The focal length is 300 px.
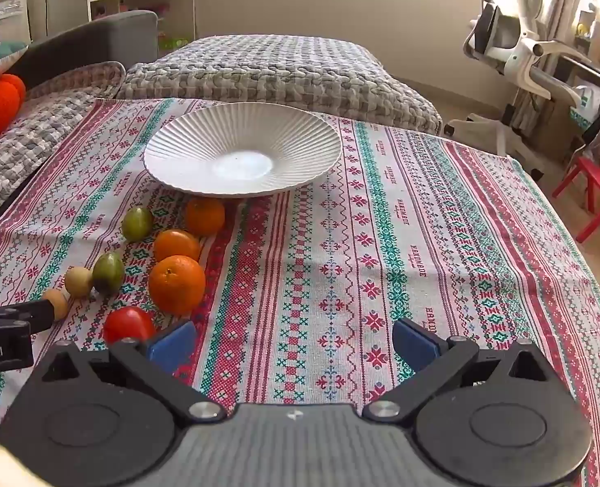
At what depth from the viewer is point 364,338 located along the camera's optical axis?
201 millimetres

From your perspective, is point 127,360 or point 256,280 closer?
point 127,360

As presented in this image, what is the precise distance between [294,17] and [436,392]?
2033 millimetres

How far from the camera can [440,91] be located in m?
1.73

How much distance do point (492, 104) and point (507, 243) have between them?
6.811 ft

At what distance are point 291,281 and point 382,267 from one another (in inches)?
3.01

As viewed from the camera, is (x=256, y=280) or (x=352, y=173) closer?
(x=256, y=280)

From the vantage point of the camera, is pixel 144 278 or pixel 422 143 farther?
pixel 422 143

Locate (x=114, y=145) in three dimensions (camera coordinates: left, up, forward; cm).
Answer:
(25.9, 13.9, 35.2)

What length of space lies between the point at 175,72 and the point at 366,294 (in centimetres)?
49.0

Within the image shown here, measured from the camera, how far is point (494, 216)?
1.077 ft

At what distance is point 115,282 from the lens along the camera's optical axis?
20.2cm

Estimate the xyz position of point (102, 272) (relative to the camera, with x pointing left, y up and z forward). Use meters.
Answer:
(0.152, -0.022, 0.198)

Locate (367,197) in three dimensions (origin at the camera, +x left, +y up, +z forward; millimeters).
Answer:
(-72, 49, 317)

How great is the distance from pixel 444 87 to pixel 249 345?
2152mm

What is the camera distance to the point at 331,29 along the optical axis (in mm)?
1541

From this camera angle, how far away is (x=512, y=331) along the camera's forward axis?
208mm

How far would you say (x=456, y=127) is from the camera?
1.29 metres

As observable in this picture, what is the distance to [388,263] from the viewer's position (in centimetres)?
25.0

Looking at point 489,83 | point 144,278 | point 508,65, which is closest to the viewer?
point 144,278

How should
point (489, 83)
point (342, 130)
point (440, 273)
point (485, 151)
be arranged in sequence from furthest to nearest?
point (489, 83) > point (485, 151) > point (342, 130) > point (440, 273)

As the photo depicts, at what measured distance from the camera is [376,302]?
8.81 inches

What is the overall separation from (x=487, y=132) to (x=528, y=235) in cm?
123.4
